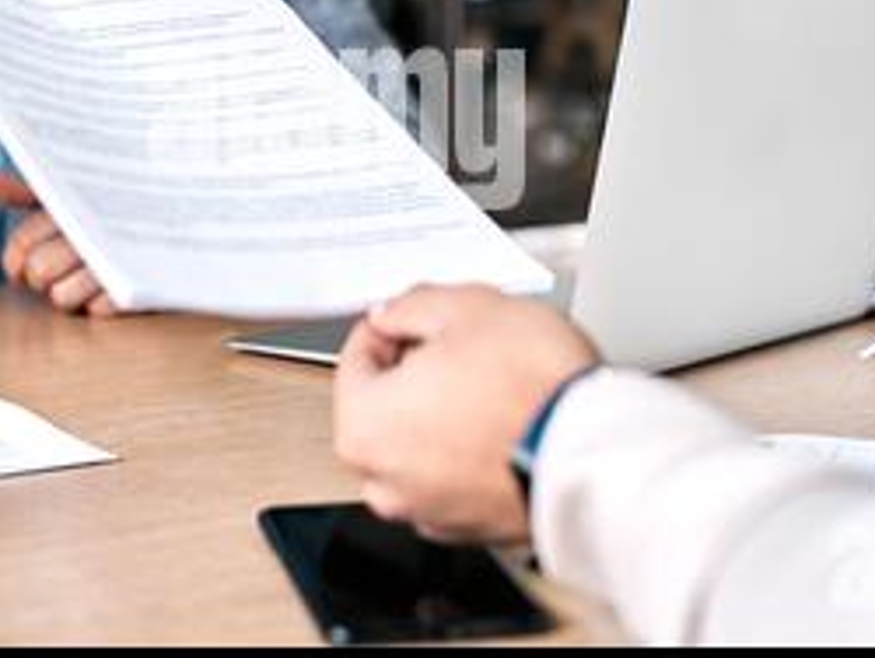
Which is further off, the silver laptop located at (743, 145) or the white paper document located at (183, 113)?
The silver laptop
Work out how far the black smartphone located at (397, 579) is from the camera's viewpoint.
101.1 cm
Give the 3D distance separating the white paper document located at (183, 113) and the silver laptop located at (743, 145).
31.1 cm
